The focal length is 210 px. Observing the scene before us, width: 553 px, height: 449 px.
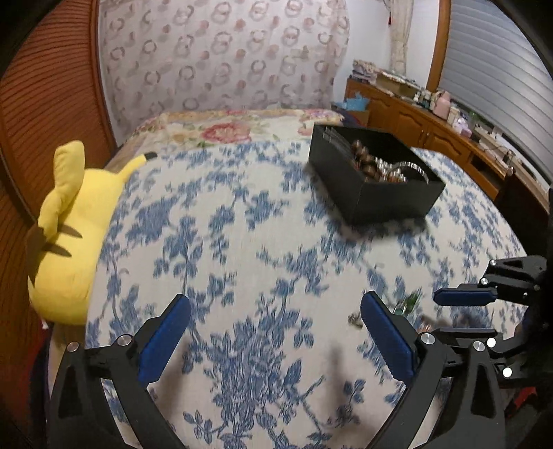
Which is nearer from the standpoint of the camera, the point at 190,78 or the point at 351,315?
the point at 351,315

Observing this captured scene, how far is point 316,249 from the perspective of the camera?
186mm

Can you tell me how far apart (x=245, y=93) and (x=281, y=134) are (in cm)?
111.8

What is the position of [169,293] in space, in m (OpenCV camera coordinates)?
(-0.084, 0.046, 0.148)

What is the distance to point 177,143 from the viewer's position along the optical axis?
87.3 cm

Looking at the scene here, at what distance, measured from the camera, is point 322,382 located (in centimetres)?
11.4

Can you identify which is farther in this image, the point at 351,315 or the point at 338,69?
the point at 338,69

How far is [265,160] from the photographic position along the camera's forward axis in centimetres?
27.5

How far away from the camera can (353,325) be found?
0.142m

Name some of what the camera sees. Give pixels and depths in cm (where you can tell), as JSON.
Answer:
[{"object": "yellow plush toy", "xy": [69, 235]}, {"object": "wooden dresser", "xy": [432, 128], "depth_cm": 106.2}, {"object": "black open box", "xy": [377, 180]}]

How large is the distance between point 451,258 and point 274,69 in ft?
6.876

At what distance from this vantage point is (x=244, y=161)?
0.269 m

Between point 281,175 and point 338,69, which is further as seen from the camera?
point 338,69

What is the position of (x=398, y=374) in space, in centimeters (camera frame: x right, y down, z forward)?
(4.9, 5.6, 6.1)

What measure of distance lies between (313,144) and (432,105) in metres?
1.834

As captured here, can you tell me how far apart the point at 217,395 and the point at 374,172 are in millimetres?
226

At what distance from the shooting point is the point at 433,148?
1.107 m

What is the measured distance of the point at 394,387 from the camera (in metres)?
0.108
